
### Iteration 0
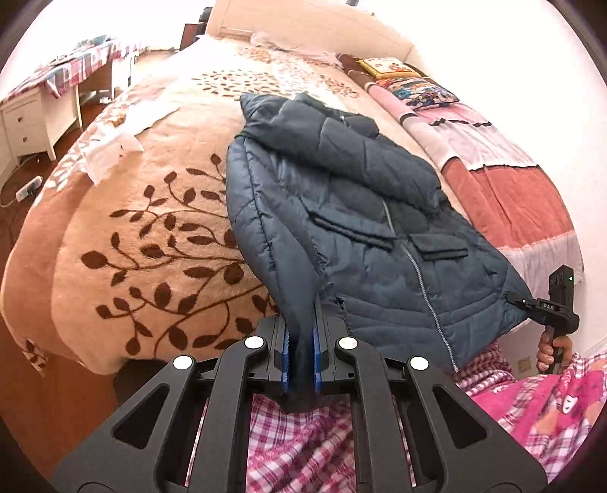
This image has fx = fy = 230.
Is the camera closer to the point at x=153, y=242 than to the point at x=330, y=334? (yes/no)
No.


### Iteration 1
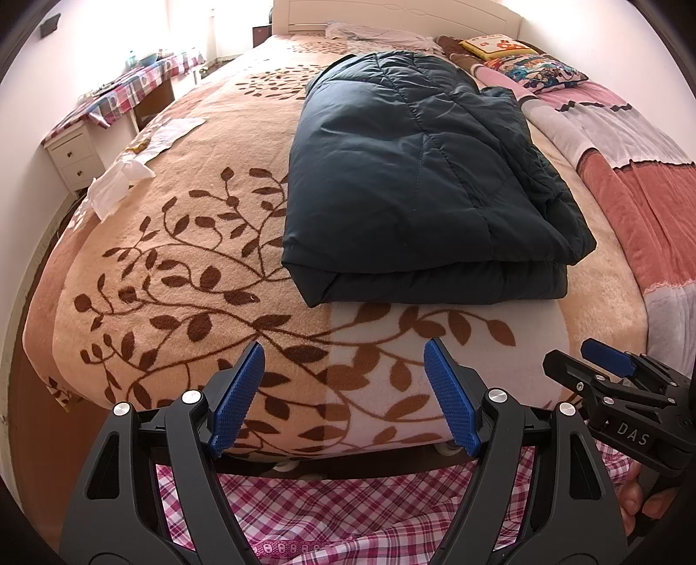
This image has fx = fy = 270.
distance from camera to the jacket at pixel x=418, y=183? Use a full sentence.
The z-distance from the camera to the jacket at pixel x=418, y=183 is 145 mm.

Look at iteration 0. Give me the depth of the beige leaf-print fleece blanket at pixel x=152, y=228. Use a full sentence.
The depth of the beige leaf-print fleece blanket at pixel x=152, y=228 is 224 mm.

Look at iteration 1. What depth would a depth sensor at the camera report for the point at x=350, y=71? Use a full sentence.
The point at x=350, y=71 sits 207 mm from the camera.

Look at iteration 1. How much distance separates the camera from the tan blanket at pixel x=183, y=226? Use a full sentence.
From where the picture was taken, the tan blanket at pixel x=183, y=226 is about 237 mm away.

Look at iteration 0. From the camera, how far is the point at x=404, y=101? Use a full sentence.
Relative to the camera, the point at x=404, y=101 sits at a depth of 945 mm.

